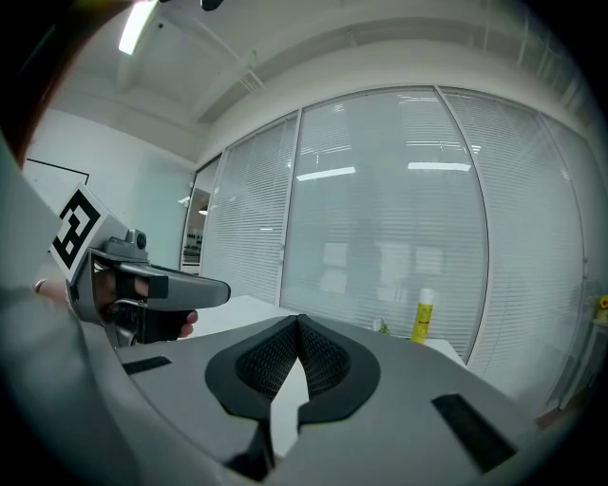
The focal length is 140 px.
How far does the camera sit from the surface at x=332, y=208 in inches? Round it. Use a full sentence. Seen from the camera, the surface at x=332, y=208 lies at a depth of 30 inches.
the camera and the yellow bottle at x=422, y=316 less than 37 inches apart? Yes
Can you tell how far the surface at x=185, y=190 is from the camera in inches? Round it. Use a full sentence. The surface at x=185, y=190 lies at roughly 70 inches from the camera.
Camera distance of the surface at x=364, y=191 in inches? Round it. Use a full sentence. The surface at x=364, y=191 sits 27 inches from the camera.
